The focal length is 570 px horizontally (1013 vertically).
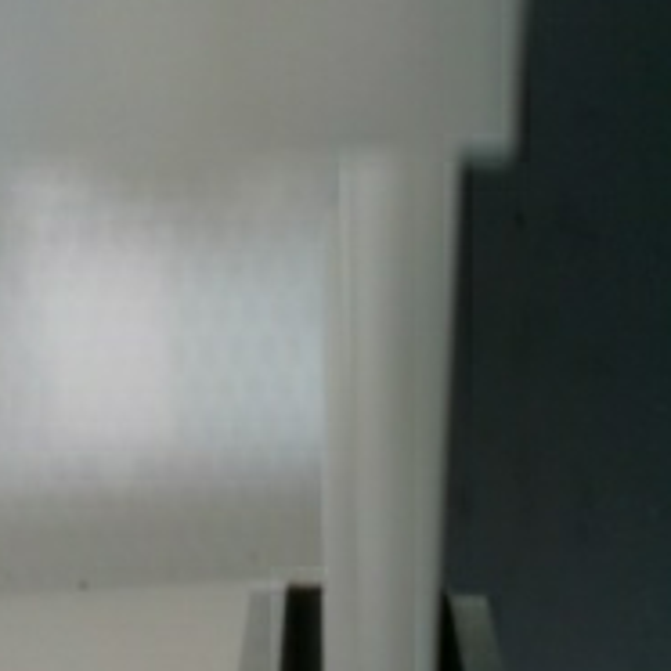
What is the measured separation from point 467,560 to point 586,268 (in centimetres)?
10.6

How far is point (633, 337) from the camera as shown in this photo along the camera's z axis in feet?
0.91

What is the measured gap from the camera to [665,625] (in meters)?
0.27

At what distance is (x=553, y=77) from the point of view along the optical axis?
28.8 cm

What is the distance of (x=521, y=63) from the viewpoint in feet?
0.96

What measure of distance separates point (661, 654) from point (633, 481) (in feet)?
0.16

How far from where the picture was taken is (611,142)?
0.28m

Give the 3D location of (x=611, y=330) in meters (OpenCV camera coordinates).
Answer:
(0.135, -0.002, 0.280)

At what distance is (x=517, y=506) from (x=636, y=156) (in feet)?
0.37

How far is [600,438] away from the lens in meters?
0.28

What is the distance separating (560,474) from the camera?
291 mm

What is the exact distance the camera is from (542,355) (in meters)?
0.29

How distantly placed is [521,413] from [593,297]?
48 mm

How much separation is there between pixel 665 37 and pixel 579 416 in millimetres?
108

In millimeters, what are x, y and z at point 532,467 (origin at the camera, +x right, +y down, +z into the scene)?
(102, 38, 296)

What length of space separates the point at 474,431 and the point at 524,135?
0.09 meters

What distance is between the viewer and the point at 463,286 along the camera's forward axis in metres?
0.31

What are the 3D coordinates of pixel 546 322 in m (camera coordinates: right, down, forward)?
(0.108, -0.004, 0.292)
